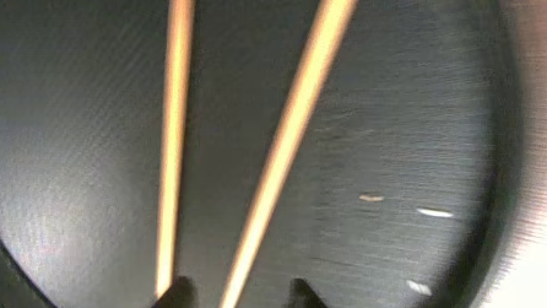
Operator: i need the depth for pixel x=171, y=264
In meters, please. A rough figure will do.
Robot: 0.24 meters.
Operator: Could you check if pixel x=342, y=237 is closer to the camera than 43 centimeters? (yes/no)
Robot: Yes.
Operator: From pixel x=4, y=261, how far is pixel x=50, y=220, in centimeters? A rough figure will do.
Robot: 7 centimeters.
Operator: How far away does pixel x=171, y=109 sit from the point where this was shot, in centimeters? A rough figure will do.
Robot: 21 centimeters.
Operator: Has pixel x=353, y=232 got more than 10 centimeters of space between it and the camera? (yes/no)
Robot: Yes.
